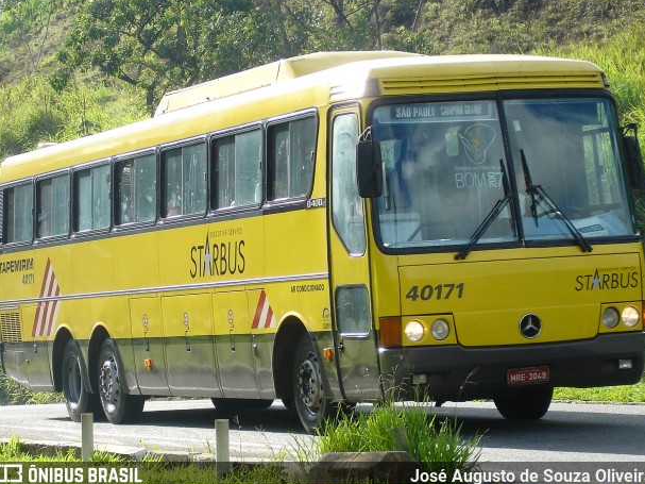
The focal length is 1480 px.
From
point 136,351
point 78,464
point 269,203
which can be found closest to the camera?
point 78,464

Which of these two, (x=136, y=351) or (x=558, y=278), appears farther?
(x=136, y=351)

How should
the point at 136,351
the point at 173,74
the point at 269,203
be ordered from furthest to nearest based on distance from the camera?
the point at 173,74 → the point at 136,351 → the point at 269,203

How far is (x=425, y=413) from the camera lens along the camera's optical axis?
31.7ft

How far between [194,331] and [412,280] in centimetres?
450

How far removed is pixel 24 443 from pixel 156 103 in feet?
82.8

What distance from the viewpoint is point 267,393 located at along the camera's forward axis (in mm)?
14704

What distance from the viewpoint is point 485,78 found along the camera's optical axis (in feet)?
42.8

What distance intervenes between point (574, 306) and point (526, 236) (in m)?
0.72

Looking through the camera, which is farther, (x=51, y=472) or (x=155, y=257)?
(x=155, y=257)

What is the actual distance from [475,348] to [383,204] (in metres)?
1.44

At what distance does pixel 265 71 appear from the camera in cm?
1565

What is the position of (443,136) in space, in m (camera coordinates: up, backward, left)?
(0.91, -12.80, -1.05)

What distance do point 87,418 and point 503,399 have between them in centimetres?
507

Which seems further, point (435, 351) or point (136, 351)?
point (136, 351)

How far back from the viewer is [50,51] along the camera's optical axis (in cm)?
5773

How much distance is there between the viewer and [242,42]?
31025mm

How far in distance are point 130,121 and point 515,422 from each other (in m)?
25.2

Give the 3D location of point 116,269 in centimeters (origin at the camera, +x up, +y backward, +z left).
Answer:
(-34, -1820, 253)

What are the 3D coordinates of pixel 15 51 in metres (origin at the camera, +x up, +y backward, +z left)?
(7.75, -60.29, 12.51)

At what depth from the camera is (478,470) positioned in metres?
9.21

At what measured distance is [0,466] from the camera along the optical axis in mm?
12069

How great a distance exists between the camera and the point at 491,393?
41.9 ft
